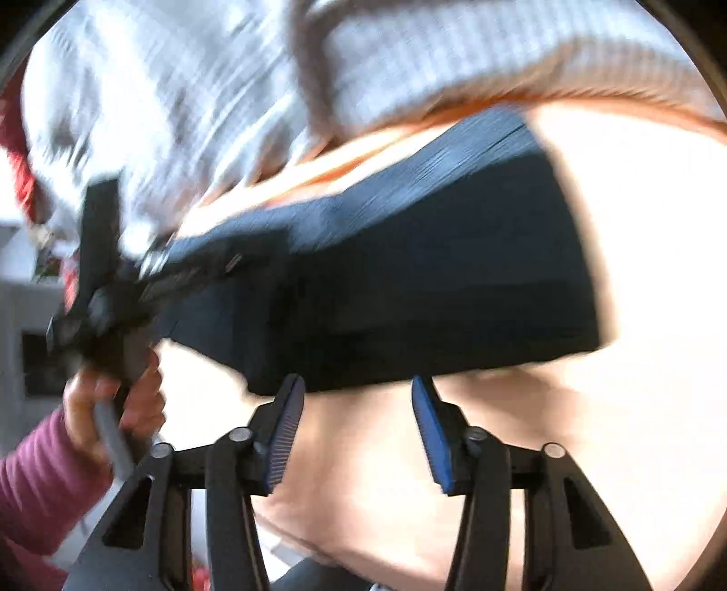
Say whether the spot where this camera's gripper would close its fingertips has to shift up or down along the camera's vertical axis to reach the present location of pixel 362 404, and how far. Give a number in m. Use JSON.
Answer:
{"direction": "down", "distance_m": 0.033}

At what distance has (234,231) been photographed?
0.316m

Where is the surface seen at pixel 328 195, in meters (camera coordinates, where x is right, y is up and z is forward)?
(-0.028, 0.105, 0.243)

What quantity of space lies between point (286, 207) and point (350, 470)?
0.831 ft

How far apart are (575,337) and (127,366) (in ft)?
0.854

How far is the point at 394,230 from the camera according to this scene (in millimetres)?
200

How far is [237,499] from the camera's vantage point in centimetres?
4.8

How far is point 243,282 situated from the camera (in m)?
0.285

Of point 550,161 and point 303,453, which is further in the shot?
point 303,453

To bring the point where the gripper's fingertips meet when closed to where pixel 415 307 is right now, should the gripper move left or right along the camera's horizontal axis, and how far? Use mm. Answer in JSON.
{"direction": "right", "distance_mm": 37}

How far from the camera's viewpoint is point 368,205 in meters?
0.216

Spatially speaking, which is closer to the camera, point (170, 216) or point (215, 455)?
point (215, 455)

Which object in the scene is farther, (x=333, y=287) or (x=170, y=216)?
(x=170, y=216)

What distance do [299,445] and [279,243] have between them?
7.59 inches

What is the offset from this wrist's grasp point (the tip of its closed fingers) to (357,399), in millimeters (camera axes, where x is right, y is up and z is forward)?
(-2, -31, 71)

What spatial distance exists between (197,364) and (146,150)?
320 mm

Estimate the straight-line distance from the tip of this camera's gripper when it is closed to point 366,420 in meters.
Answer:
0.079

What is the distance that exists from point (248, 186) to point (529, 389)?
1.183 ft

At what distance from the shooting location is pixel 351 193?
0.227 m

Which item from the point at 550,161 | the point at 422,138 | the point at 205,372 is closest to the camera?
the point at 550,161

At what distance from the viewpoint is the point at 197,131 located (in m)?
0.241

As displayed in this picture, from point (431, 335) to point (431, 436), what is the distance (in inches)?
3.93

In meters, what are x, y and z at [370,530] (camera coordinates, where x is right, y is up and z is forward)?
(0.009, -0.180, 0.175)

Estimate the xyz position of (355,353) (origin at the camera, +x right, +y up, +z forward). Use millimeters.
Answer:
(-3, -33, 206)

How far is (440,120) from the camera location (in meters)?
0.201

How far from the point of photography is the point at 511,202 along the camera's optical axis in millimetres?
152

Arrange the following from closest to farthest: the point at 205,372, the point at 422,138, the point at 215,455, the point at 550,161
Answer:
the point at 215,455, the point at 550,161, the point at 422,138, the point at 205,372
